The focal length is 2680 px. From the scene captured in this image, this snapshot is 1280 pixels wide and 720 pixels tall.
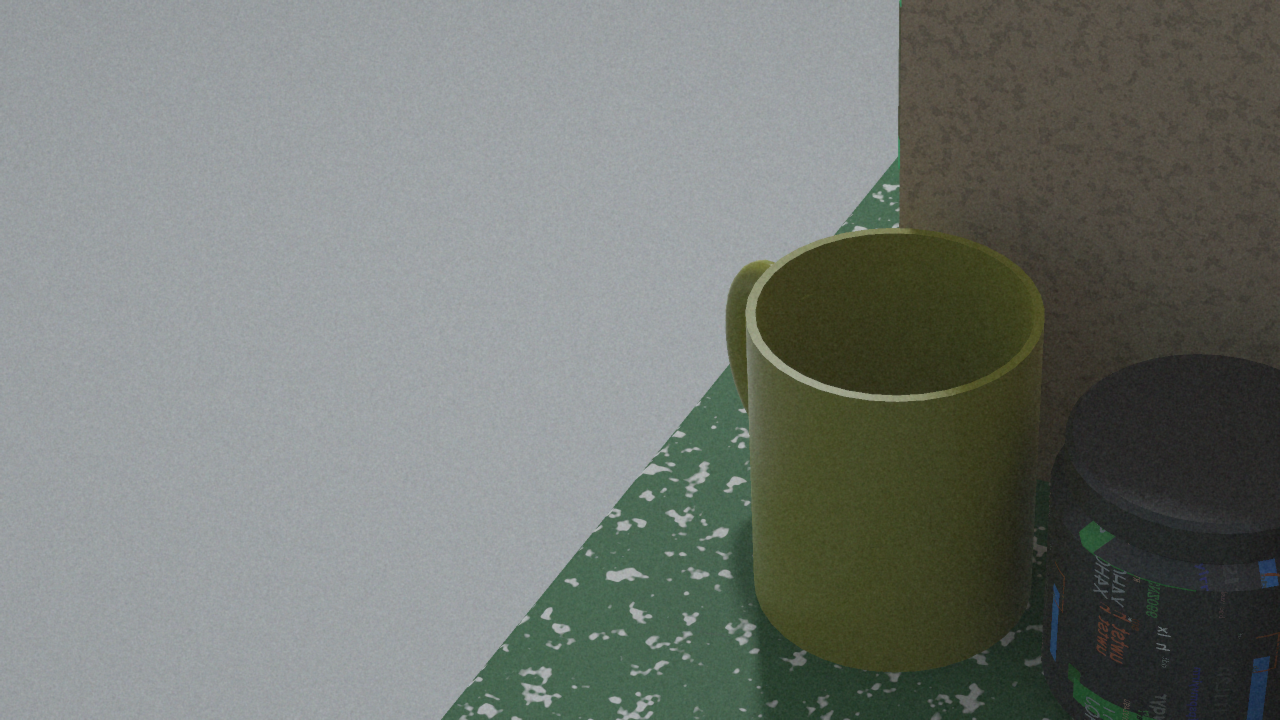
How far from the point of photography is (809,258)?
32.93 inches

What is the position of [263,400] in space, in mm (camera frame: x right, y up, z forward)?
(-305, -33, 2174)

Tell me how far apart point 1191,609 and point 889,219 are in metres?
0.32

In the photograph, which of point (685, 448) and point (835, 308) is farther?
point (685, 448)

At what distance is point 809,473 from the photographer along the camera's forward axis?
0.80 m

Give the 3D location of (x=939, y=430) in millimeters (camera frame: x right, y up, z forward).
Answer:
(87, -20, 778)

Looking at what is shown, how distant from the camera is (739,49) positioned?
259.0cm

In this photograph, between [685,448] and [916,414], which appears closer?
[916,414]

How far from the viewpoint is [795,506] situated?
2.661ft

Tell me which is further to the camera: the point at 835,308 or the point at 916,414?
the point at 835,308

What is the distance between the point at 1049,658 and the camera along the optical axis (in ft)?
2.66

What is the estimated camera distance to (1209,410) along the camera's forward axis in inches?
30.68

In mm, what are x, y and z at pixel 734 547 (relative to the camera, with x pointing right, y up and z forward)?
(31, -62, 885)

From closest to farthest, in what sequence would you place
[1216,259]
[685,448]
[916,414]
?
[916,414] < [1216,259] < [685,448]

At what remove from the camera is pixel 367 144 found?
248.3 centimetres

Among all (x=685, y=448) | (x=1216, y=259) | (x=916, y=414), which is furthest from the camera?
(x=685, y=448)

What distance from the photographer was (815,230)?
2332mm

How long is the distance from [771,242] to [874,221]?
1.28m

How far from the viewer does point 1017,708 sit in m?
0.82

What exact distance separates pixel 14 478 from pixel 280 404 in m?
0.22

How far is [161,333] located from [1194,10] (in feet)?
5.19

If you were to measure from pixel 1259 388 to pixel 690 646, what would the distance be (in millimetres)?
195

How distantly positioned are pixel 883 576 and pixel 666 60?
180.5 centimetres
